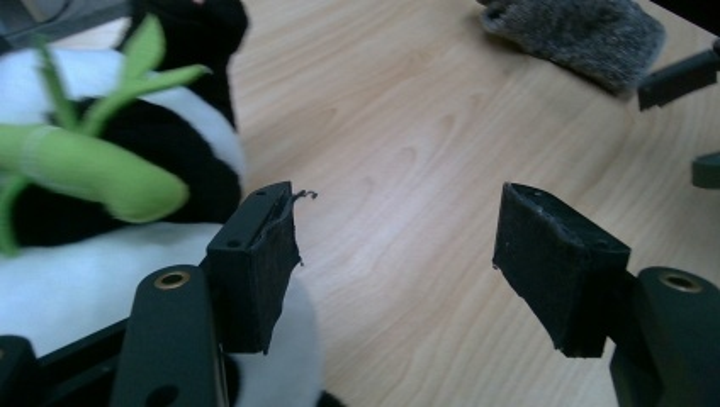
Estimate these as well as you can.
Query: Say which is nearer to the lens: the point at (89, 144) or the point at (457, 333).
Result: the point at (89, 144)
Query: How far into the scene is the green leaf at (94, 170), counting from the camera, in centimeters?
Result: 9.9 cm
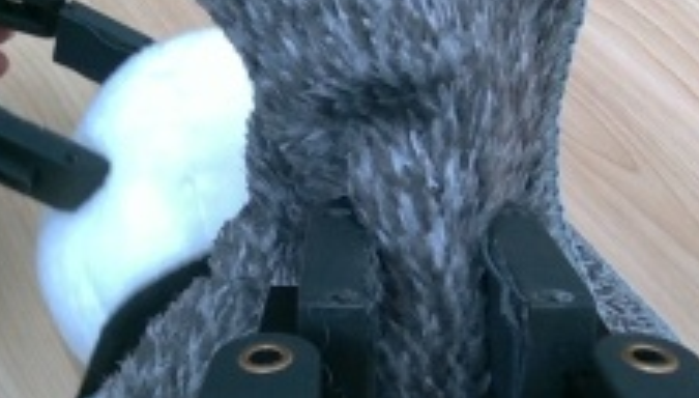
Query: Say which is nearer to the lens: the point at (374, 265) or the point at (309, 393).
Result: the point at (309, 393)
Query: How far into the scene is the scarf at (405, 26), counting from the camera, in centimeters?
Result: 8.9 cm
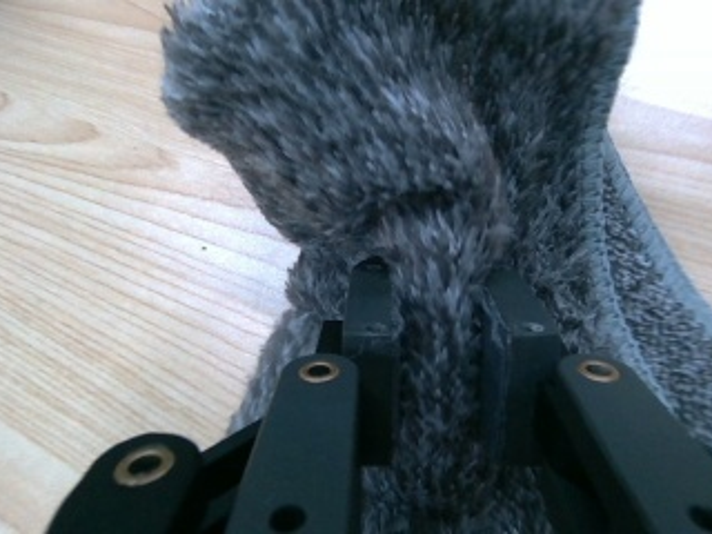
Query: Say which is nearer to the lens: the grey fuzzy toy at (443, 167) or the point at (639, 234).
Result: the grey fuzzy toy at (443, 167)
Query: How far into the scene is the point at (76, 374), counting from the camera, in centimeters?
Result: 14.7 cm
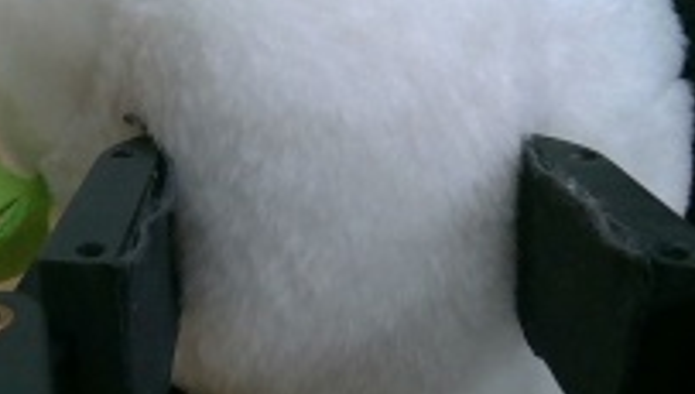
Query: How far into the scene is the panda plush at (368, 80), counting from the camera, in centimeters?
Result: 8.7 cm
